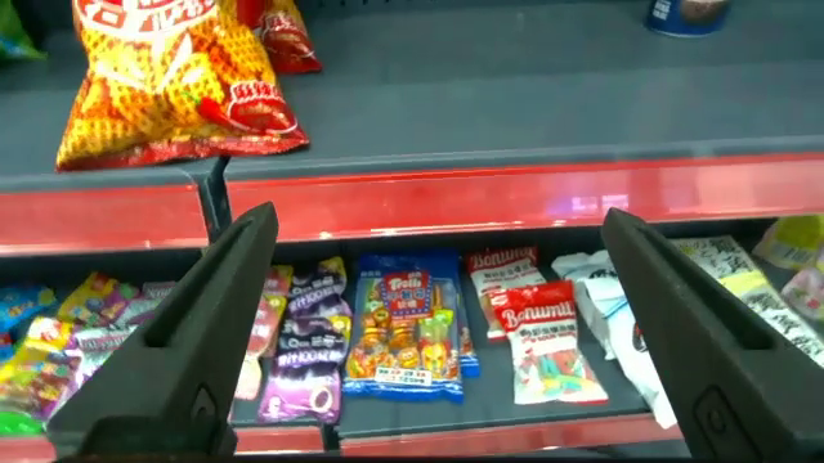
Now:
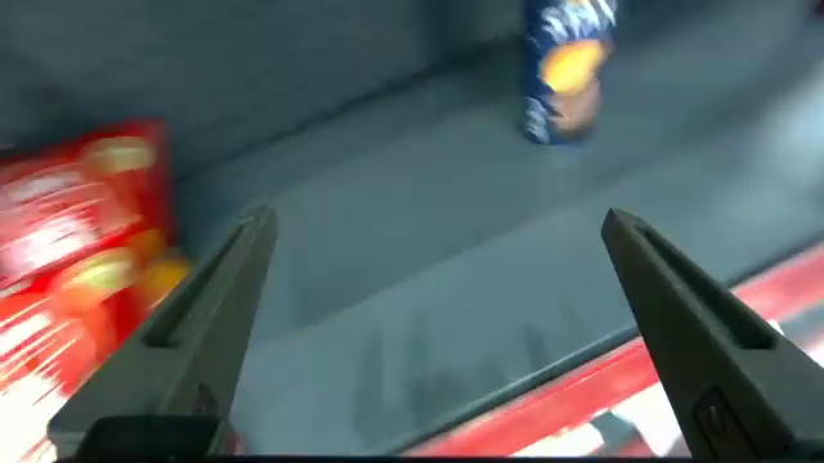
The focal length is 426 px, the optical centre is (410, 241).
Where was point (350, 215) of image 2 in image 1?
[458, 31]
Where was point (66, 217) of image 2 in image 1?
out of view
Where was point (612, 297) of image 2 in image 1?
[699, 119]
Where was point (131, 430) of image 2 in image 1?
on the gripper
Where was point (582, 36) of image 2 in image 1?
out of view
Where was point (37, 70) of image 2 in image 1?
out of view
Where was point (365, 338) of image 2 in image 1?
[441, 95]
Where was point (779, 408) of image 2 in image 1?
on the gripper
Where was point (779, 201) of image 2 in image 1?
out of view
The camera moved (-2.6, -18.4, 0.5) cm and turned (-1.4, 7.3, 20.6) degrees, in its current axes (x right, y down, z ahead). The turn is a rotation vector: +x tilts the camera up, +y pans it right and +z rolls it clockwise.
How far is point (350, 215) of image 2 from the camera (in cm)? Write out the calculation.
Same point in image 1: (458, 31)
Lens distortion: small
With the camera's turn undone = (458, 31) rotated by (1.4, -7.3, -20.6) degrees = (325, 23)
Shift in y = 23 - 215 = -192 px
Pixels from centre = 23 - 241 = -218 px
Depth = (focal length · move down - pixels from centre · move ahead) / shift = (426 · (-18.4) - (-218) · 0.5) / (-192) = (-7838.4 - (-109)) / (-192) = -7729.4 / (-192) = 40.3 cm
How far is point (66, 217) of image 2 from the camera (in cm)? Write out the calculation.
Same point in image 1: out of view, so can't triangulate
Estimated depth ≈ 28.8 cm
